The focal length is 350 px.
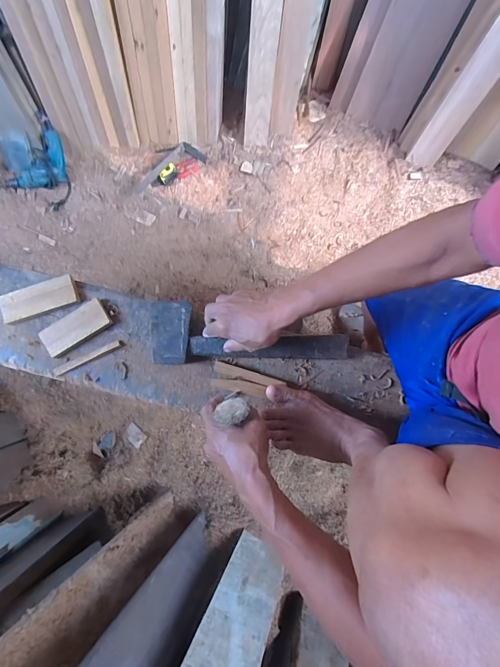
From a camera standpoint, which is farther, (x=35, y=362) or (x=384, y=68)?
(x=384, y=68)

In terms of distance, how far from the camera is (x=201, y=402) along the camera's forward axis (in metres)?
0.608

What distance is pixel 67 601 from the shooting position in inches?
23.93

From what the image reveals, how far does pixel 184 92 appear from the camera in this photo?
1183 mm

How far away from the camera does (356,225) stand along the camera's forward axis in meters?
1.288

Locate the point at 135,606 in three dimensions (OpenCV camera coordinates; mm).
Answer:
(-208, 493, 613)

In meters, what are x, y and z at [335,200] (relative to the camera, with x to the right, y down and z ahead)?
(0.310, -0.488, 1.311)

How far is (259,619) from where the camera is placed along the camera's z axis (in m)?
0.677

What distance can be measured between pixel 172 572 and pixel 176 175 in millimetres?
1242

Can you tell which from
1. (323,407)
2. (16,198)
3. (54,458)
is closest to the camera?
(323,407)

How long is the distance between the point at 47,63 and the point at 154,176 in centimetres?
43.3

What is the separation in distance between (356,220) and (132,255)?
0.824m

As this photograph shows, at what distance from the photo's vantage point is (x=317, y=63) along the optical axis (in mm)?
1345

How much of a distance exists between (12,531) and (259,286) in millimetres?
983

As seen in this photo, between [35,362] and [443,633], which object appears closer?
[443,633]

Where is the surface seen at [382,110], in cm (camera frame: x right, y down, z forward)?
(52.5, -89.1, 144.1)

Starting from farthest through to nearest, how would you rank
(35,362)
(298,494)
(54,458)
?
(54,458) > (298,494) > (35,362)

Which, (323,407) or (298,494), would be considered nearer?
(323,407)

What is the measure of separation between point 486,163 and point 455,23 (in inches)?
18.71

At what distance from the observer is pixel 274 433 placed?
56.5 cm

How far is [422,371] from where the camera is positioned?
49.0cm

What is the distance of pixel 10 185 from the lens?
1264 mm

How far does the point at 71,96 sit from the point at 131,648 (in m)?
1.506
